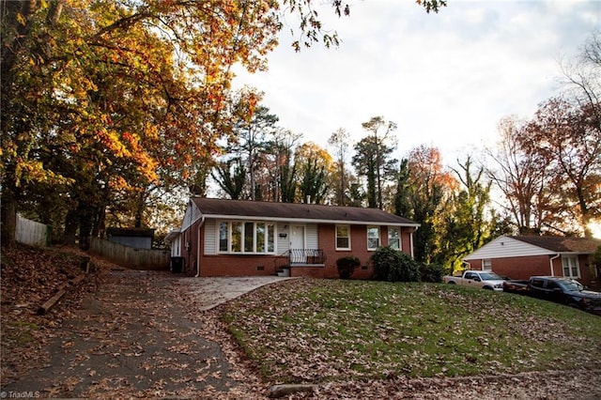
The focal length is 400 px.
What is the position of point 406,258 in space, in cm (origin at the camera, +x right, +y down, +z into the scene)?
(552, 306, 2081)

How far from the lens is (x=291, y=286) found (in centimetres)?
1570

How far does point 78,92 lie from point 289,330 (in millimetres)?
8024

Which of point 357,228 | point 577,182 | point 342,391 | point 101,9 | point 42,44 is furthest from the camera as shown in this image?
point 577,182

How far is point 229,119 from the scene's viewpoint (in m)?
11.9

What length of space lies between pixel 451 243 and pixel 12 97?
34731 mm

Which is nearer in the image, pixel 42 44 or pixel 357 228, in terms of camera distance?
pixel 42 44

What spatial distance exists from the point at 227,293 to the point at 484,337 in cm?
844

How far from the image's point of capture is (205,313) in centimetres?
1143

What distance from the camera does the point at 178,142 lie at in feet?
40.5

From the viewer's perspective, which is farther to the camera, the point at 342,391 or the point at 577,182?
the point at 577,182

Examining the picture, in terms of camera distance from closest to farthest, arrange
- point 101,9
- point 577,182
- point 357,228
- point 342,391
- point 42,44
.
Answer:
point 342,391 < point 42,44 < point 101,9 < point 357,228 < point 577,182

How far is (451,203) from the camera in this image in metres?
38.4

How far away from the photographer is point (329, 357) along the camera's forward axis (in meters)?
8.23

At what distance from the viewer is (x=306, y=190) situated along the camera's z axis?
3669cm

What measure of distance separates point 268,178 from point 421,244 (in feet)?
59.6

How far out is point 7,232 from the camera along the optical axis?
45.9 ft

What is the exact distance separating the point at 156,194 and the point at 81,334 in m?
29.6

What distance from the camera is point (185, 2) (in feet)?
35.4

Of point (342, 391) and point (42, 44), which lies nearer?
point (342, 391)

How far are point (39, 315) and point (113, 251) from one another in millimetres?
22506

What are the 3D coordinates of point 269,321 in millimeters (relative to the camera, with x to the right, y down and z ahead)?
(-801, 3191, 10461)

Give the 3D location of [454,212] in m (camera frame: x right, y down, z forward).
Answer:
(14.49, 1.20, 37.62)
